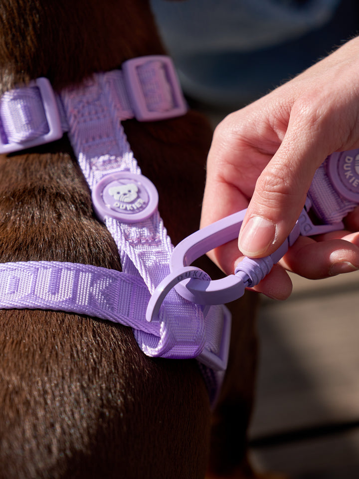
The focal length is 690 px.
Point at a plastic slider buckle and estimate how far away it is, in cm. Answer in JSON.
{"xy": [153, 88], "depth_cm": 29.6}
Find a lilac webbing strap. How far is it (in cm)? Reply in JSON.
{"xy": [130, 237], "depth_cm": 25.6}
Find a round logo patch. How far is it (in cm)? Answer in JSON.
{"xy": [125, 197], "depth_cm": 26.2}
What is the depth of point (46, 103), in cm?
27.3
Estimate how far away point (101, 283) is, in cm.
23.9
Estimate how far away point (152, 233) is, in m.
0.259
